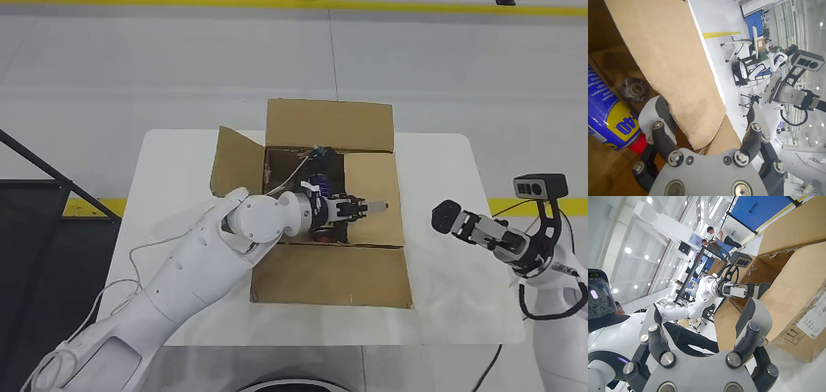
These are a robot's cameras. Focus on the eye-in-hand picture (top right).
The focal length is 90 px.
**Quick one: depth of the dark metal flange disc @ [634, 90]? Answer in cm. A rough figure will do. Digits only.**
19

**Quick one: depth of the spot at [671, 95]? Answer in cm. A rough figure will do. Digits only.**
11

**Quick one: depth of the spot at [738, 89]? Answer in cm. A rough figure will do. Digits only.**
291

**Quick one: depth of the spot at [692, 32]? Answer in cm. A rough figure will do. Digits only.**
14

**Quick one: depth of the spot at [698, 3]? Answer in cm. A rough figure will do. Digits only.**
162

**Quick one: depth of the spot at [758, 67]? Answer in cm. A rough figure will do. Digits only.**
238

